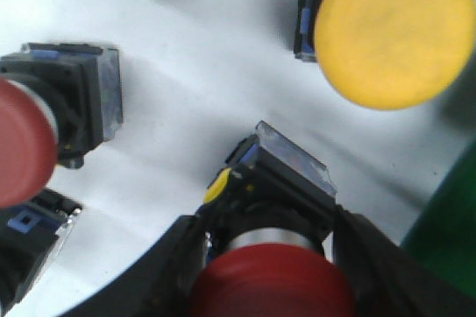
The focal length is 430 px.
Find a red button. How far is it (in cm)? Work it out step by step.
Location: (272, 304)
Edges: (191, 309), (353, 309)
Size in pixels = 353 - 191 = 162 px
True size ≈ 3.7 cm
Distance = focal length × true size / size in pixels = 430 × 3.7 / 162 = 9.8 cm
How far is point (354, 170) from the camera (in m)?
0.198
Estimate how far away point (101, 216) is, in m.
0.204
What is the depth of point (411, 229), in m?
0.143
